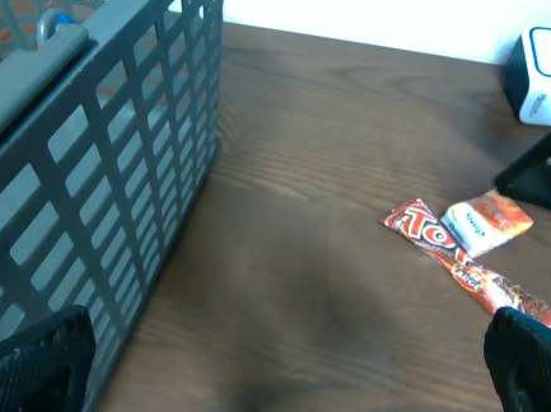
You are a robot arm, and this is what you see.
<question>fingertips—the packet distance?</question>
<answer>36.8 centimetres</answer>
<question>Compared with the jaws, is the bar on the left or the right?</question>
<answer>right</answer>
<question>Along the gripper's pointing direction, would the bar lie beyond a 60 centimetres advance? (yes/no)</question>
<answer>no</answer>
